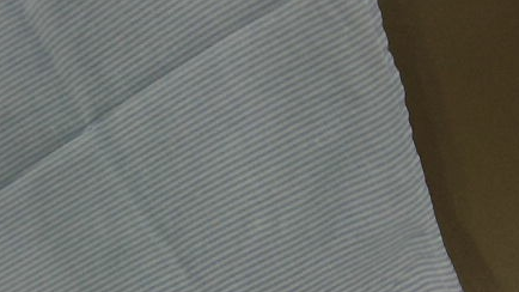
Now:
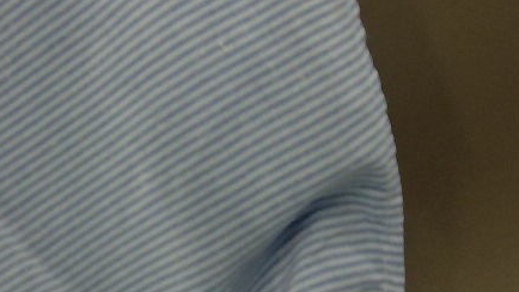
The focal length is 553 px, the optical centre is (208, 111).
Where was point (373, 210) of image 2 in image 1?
[414, 258]
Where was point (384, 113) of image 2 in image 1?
[425, 194]
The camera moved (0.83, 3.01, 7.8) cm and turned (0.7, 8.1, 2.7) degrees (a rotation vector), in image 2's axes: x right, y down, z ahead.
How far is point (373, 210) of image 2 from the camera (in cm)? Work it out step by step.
Same point in image 1: (414, 258)
Lens distortion: small
Corrected for the turn = (414, 258) rotated by (-0.7, -8.1, -2.7) degrees = (336, 251)
Parallax in y = 251 - 210 = 41 px
Pixels from centre = 251 - 111 = 140 px
Depth = (focal length · move down - pixels from centre · move ahead) / parallax = (553 · 3.01 - 140 · 7.8) / 41 = (1664.53 - 1092) / 41 = 572.53 / 41 = 14.0 cm
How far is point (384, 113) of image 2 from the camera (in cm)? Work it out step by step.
Same point in image 1: (425, 194)
Lens distortion: small
Corrected for the turn = (425, 194) rotated by (-0.7, -8.1, -2.7) degrees = (343, 189)
Parallax in y = 189 - 113 = 76 px
Pixels from centre = 189 - 111 = 78 px
Depth = (focal length · move down - pixels from centre · move ahead) / parallax = (553 · 3.01 - 78 · 7.8) / 76 = (1664.53 - 608.4) / 76 = 1056.13 / 76 = 13.9 cm
